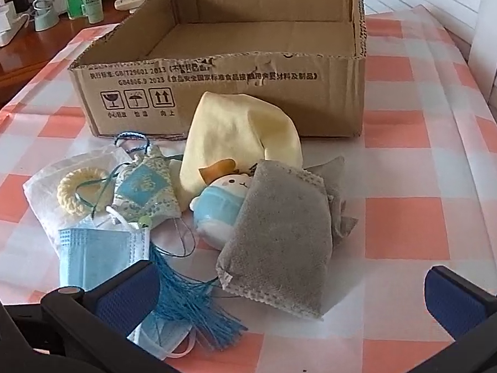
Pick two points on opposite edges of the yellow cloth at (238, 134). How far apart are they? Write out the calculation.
Physical size ≈ 8.1 cm
Endpoints: (183, 154), (289, 117)
Size in the image = √((289 - 183)² + (154 - 117)²) = 112 px
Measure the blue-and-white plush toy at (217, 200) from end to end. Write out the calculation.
Physical size ≈ 4.2 cm
Endpoints: (205, 238), (226, 175)
Size in the image = √((226 - 205)² + (238 - 175)²) = 66 px
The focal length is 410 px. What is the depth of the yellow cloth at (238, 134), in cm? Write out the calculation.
Depth = focal length × physical size / size in the image = 410 × 8.1 / 112 = 29.7 cm
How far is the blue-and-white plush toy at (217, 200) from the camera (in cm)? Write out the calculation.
Depth = focal length × physical size / size in the image = 410 × 4.2 / 66 = 26.1 cm
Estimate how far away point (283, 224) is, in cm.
24.0
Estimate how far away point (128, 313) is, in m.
0.110
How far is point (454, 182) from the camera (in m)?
0.303
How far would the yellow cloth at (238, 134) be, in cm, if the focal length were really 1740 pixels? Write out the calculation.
Depth = focal length × physical size / size in the image = 1740 × 8.1 / 112 = 125.8 cm
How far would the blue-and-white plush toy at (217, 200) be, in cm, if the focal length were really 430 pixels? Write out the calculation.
Depth = focal length × physical size / size in the image = 430 × 4.2 / 66 = 27.4 cm
